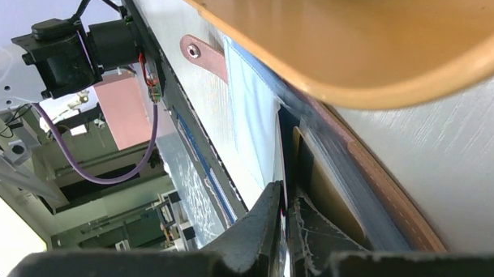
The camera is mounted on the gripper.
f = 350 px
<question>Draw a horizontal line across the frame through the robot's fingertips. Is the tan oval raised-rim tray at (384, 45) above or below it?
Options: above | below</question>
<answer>above</answer>
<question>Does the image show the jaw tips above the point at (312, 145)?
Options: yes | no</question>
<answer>no</answer>
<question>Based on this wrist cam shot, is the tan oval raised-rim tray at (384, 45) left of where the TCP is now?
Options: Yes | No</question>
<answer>No</answer>
